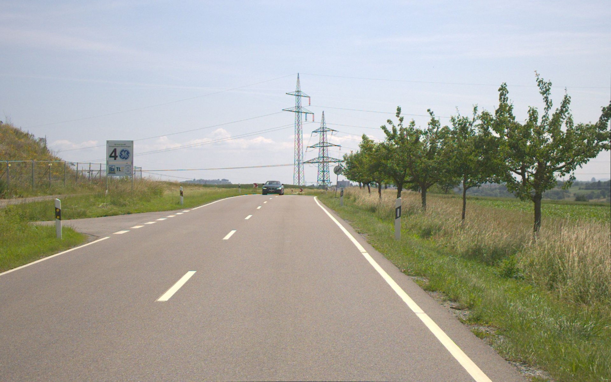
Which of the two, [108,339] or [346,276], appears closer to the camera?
[108,339]

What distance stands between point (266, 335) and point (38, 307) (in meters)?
3.51

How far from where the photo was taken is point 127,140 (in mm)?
53801

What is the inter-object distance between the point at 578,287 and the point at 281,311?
18.4 feet

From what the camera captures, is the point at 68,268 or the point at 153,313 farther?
the point at 68,268

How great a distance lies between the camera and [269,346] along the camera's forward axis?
976 centimetres

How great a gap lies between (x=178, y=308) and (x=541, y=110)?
12376mm

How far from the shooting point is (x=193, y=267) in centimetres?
1784

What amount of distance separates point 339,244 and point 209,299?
35.7ft

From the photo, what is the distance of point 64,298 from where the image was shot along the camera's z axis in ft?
45.0

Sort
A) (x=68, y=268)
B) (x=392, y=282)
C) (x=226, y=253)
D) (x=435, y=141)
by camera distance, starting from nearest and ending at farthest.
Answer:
(x=392, y=282) → (x=68, y=268) → (x=226, y=253) → (x=435, y=141)

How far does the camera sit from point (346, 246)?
2351cm

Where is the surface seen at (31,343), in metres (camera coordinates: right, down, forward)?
(-2.48, 1.42, 9.93)

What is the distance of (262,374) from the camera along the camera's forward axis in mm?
8384

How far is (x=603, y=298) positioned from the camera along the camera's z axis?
14.7m

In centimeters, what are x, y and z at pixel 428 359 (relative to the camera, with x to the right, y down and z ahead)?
(106, 145, 925)

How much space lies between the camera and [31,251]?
21105mm

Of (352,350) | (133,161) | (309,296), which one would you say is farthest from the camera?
(133,161)

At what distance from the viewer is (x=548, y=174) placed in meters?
23.7

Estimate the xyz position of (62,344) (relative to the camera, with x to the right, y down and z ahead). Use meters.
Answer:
(-2.18, 1.41, 9.87)

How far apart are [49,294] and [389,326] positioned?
5.14m

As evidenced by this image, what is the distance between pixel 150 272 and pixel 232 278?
1828 mm

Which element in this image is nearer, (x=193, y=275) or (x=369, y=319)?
(x=369, y=319)
